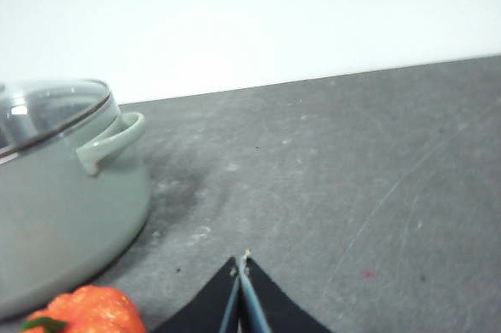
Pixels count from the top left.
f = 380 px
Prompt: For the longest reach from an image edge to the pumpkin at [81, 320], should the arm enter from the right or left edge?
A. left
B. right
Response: B

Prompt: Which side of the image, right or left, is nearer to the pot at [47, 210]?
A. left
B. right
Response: A

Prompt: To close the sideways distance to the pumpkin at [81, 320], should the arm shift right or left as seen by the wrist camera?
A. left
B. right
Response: A

